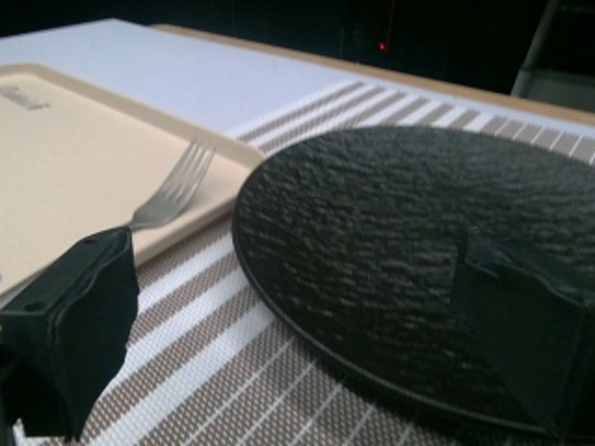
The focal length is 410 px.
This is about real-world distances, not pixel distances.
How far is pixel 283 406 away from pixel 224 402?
2.1cm

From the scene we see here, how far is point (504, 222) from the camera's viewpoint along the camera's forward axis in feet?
0.71

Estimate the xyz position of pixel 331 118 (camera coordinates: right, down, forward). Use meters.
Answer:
(0.028, -0.090, 0.350)

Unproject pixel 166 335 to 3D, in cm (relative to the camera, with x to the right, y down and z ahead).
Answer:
(-5.3, 4.6, 16.0)

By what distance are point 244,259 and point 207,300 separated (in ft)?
0.09

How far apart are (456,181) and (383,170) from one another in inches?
1.64

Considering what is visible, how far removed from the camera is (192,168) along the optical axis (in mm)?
259

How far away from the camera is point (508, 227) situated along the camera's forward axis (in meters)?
0.21

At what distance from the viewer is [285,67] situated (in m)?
0.47

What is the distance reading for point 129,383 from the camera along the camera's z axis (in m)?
0.14

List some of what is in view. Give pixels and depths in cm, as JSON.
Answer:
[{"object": "plate", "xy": [424, 223], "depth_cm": 21.7}, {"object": "fork", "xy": [173, 192], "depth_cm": 23.6}]

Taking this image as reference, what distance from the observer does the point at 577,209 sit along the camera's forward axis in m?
0.22

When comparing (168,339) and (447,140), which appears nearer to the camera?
(168,339)

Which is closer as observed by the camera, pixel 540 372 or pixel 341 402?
pixel 540 372

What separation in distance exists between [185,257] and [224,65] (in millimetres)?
342

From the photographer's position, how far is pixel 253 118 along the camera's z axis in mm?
346

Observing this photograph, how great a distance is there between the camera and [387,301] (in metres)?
0.17

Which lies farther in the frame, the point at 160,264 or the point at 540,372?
the point at 160,264
